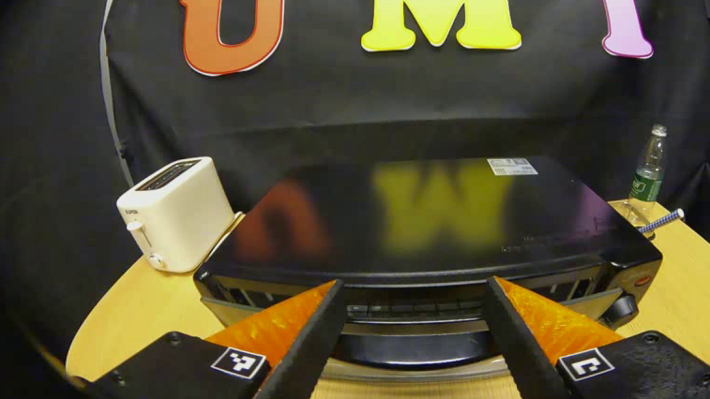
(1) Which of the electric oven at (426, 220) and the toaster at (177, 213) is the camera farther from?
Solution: The toaster.
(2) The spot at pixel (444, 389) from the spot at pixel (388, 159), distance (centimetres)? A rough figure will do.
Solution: 50cm.
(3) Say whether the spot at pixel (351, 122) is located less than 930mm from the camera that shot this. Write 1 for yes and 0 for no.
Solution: 1
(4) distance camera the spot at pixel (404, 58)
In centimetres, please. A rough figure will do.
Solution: 53cm.
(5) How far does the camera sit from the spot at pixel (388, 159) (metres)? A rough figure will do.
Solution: 0.62m.
